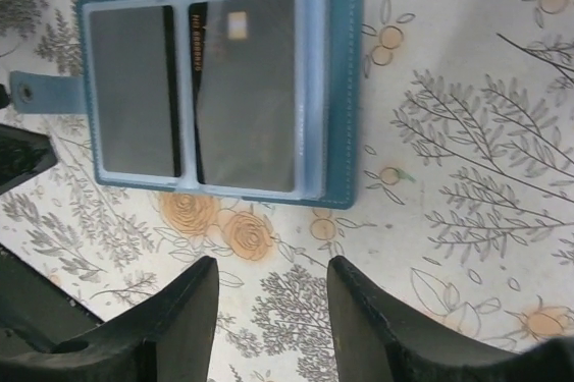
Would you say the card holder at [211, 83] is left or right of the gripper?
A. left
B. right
A. left
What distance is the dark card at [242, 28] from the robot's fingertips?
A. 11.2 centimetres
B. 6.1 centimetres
A. 11.2 centimetres
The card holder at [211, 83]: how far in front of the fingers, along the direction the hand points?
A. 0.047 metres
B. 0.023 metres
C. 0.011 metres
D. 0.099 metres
D. 0.099 metres
